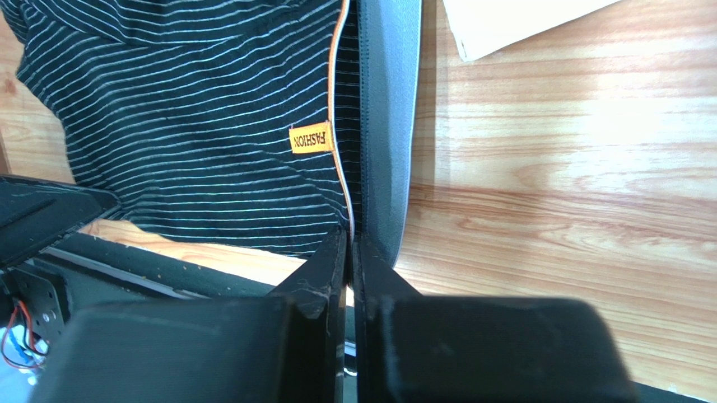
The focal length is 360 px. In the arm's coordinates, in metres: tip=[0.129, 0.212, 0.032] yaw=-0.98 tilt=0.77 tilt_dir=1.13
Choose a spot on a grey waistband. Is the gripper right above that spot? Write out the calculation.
Grey waistband: at (383, 126)
Spot straight below the gripper: (352, 241)
Error right in the image: about 0.010 m
Error up in the image: about 0.047 m
Image right, in the arm's axes = (cos(yaw), sin(yaw)) = (cos(-0.98), sin(-0.98)) = (0.557, -0.830)
Image up, in the arm's axes = (-sin(yaw), cos(yaw)) = (0.830, 0.557)
Move = error right * image right + error up * image up = 0.010 * (0.557, -0.830) + 0.047 * (0.830, 0.557) = (0.045, 0.018) m
New position = tip + move = (0.129, 0.212) + (0.045, 0.018) = (0.174, 0.230) m
Length of the move = sqrt(0.045^2 + 0.018^2) = 0.048 m
Lined up (within 0.02 m)? 0.048 >= 0.02, so no
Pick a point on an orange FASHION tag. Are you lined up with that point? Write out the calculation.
Orange FASHION tag: at (310, 137)
Spot straight below the gripper: (352, 241)
Error right in the image: about -0.028 m
Error up in the image: about 0.041 m
Image right, in the arm's axes = (cos(yaw), sin(yaw)) = (cos(-0.98), sin(-0.98)) = (0.557, -0.830)
Image up, in the arm's axes = (-sin(yaw), cos(yaw)) = (0.830, 0.557)
Move = error right * image right + error up * image up = -0.028 * (0.557, -0.830) + 0.041 * (0.830, 0.557) = (0.018, 0.046) m
New position = tip + move = (0.129, 0.212) + (0.018, 0.046) = (0.147, 0.258) m
Length of the move = sqrt(0.018^2 + 0.046^2) = 0.049 m
Lined up (within 0.02 m)? 0.049 >= 0.02, so no
